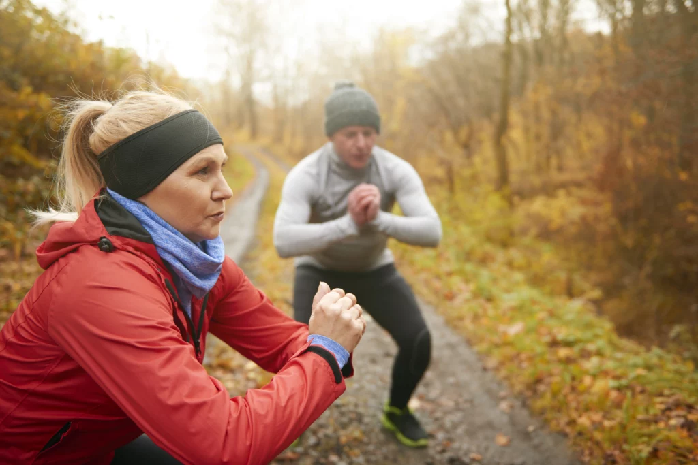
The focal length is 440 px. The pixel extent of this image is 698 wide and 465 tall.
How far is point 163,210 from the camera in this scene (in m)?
1.61

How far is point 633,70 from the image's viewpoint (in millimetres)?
7453

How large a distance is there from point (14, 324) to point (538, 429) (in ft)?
12.2

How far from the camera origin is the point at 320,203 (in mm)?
3236

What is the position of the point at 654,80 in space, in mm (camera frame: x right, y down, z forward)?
(4867, -2425, 7059)

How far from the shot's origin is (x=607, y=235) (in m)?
8.70

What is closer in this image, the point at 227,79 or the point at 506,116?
the point at 506,116

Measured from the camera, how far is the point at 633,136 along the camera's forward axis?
8047mm

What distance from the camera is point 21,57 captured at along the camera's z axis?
18.5ft

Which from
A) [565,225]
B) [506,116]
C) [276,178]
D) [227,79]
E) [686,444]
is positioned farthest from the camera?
[227,79]

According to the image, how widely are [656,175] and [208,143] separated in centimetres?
820

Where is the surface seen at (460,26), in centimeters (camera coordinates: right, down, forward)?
(398, -735, 1580)

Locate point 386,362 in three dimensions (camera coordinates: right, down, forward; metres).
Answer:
(0.40, 1.40, 4.75)

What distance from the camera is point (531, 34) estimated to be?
1454 centimetres

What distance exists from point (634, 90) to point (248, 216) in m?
9.11

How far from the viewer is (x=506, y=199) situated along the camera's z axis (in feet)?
39.3

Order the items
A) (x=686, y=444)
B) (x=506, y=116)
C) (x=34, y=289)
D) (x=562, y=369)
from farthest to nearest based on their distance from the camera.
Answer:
(x=506, y=116)
(x=562, y=369)
(x=686, y=444)
(x=34, y=289)

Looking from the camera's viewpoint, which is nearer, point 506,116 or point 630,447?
point 630,447

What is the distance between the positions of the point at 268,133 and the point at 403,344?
40786 mm

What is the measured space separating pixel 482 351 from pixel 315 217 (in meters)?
2.87

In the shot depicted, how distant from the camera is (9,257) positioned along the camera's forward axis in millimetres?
5402

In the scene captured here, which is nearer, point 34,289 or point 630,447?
point 34,289

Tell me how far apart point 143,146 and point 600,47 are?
1088 centimetres
